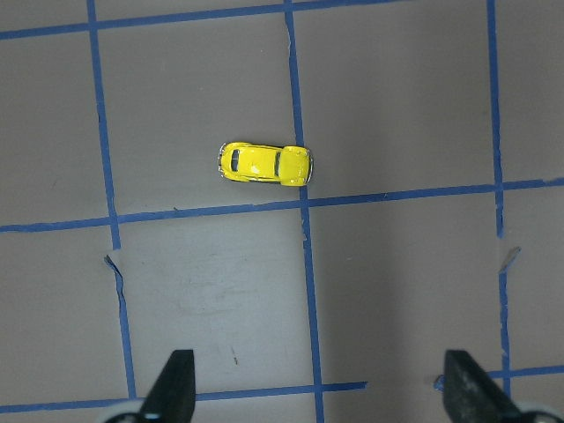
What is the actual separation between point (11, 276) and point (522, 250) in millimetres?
643

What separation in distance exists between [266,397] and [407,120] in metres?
0.392

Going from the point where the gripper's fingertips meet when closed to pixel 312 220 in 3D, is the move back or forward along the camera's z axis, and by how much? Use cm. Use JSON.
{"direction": "forward", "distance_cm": 34.8}

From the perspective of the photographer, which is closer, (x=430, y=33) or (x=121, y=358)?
(x=430, y=33)

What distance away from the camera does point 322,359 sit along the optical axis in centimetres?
52.0

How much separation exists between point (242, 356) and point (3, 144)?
1.312ft

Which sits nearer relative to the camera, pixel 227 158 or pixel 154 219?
pixel 227 158

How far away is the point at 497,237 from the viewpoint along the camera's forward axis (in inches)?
19.94

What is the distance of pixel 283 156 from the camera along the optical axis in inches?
18.55

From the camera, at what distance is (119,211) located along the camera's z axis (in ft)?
1.672

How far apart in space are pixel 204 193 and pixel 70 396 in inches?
12.48

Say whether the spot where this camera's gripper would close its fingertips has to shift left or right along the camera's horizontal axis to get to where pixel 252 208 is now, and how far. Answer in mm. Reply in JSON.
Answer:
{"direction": "left", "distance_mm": 52}

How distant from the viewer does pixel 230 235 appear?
511 millimetres

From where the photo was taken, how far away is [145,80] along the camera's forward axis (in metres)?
0.498

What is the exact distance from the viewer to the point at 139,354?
1.715 ft

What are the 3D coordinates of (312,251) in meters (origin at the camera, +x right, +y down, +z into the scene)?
(0.035, 0.048, 0.511)

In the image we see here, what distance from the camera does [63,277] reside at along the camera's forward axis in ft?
1.694

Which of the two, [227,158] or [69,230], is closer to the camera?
[227,158]

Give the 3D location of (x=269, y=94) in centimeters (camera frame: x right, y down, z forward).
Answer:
(-1.8, -14.4, 49.8)

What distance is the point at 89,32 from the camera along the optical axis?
1.621 feet

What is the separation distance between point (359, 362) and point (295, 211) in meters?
0.209

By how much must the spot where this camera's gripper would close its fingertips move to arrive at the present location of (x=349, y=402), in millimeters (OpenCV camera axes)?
(71, 185, 364)

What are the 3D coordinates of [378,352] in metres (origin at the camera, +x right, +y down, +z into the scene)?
(0.119, 0.176, 0.519)

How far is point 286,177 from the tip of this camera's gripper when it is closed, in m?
0.331

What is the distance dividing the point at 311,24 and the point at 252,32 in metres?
0.072
